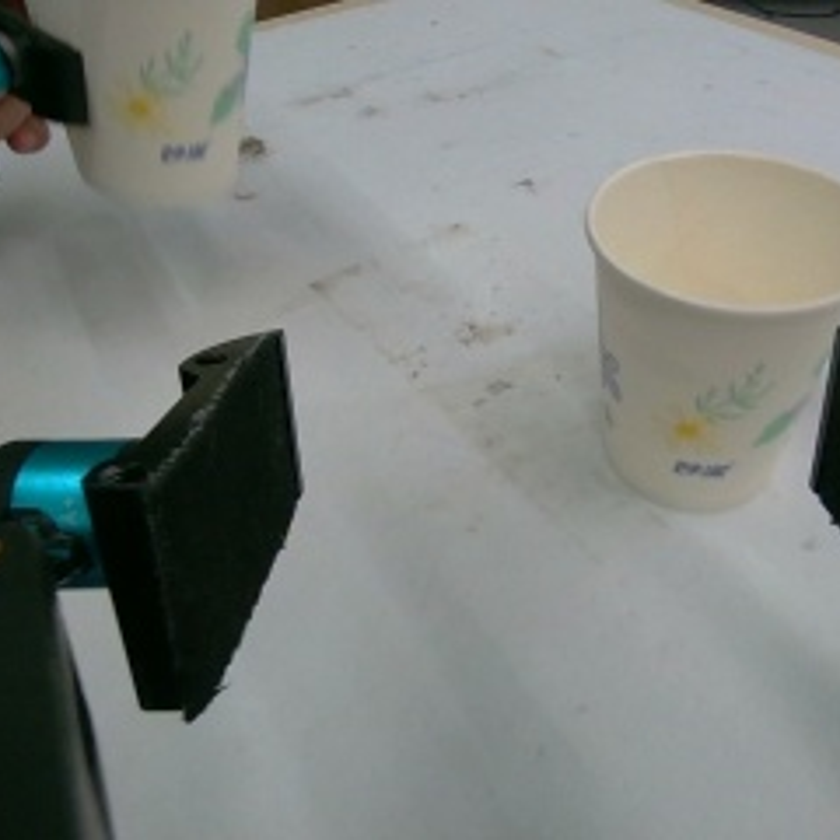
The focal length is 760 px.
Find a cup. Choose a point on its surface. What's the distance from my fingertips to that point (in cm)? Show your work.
Where the fingertips would meet: pixel (556, 463), depth ~ 11.2 cm
Cup: pixel (736, 243), depth ~ 21.8 cm
Ahead = object depth - fingertip depth = 21.8 - 11.2 = 10.6 cm
Right of the fingertips ~ 6.0 cm
Down from the fingertips ~ -5.7 cm
Distance = sqrt(ahead**2 + right**2 + down**2) = sqrt(10.6**2 + 6.0**2 + (-5.7)**2) = 13.4 cm
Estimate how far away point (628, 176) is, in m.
0.203
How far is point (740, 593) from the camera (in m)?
0.202
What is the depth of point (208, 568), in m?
0.080
